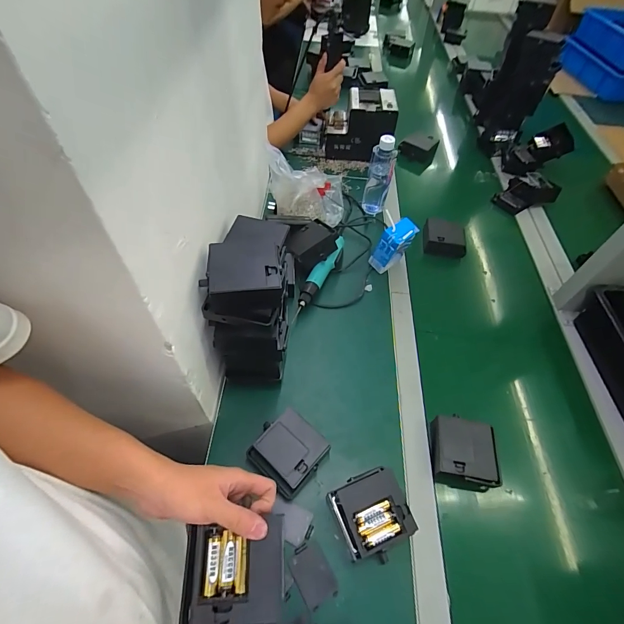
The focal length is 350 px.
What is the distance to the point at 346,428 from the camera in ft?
1.870

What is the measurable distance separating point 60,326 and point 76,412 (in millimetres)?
88

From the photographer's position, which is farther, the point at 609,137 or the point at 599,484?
the point at 609,137

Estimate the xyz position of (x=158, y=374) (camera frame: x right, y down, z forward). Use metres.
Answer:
(-0.186, 0.075, 0.428)

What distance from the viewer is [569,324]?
2.403 feet

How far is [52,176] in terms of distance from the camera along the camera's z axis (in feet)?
0.695

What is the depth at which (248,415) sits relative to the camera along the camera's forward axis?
583 mm

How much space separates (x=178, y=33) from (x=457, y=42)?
5.605 feet

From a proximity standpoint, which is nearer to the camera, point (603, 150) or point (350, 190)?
point (350, 190)

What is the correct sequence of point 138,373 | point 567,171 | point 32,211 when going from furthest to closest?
point 567,171 > point 138,373 > point 32,211

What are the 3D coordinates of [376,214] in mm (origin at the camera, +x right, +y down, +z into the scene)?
(165, -251, 910)

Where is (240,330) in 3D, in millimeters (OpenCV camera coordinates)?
(-96, 24, 470)

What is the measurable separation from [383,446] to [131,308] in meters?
0.415

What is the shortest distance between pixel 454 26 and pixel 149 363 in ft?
7.372

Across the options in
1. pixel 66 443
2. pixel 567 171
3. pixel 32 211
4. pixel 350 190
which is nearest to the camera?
pixel 32 211

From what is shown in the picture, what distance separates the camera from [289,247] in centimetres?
73.6

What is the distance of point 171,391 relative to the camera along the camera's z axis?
18.72 inches

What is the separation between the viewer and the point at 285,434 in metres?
0.518

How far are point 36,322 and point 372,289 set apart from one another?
57.2 centimetres

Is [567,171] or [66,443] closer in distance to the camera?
[66,443]

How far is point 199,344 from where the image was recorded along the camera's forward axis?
477mm

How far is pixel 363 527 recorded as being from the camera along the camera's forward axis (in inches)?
17.71

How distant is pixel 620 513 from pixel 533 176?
823mm
